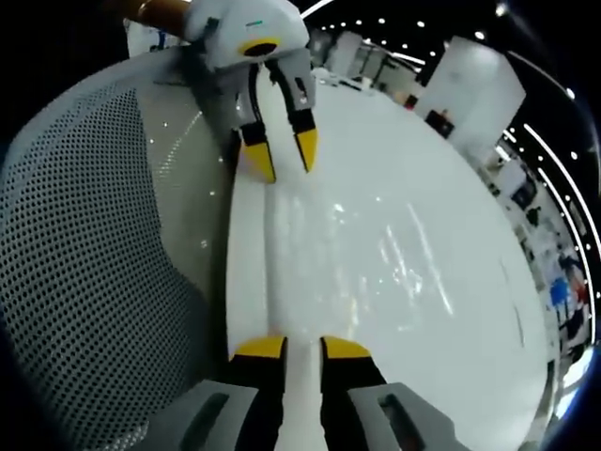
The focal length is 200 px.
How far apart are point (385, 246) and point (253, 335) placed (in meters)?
0.152

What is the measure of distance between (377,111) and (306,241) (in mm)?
610

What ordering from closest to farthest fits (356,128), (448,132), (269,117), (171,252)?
(171,252), (269,117), (356,128), (448,132)

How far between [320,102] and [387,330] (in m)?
0.505

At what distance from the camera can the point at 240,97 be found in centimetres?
14.9

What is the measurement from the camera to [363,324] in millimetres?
144

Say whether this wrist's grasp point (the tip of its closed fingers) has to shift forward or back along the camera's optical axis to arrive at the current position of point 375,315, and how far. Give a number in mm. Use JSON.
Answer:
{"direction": "forward", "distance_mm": 23}

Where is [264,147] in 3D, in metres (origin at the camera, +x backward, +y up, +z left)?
(-0.188, 0.092, 0.039)

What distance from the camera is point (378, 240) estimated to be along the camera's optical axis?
0.197m

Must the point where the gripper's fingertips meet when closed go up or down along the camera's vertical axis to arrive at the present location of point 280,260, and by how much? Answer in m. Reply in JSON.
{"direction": "up", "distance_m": 0.036}

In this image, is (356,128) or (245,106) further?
(356,128)

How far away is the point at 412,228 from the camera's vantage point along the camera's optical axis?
0.222 m

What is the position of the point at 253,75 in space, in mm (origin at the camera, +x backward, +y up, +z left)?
(-137, 153, 46)

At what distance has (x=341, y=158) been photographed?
10.59 inches

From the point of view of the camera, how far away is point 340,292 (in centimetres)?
15.6

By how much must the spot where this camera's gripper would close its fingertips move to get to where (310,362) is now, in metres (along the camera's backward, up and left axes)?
(0.007, -0.033, 0.005)

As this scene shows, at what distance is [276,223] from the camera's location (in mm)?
183

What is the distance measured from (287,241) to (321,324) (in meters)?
0.076

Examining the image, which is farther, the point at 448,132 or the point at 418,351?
the point at 448,132

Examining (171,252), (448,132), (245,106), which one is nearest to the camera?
(171,252)

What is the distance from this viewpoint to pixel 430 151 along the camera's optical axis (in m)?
0.458

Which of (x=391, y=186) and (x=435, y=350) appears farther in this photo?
(x=391, y=186)

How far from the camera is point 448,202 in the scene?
0.973 ft

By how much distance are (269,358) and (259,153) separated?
0.184 m

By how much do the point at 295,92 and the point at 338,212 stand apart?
13.2cm

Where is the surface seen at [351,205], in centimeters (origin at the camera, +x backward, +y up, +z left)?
(-21.5, 3.5, -5.6)

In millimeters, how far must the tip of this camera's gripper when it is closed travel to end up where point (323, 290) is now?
30
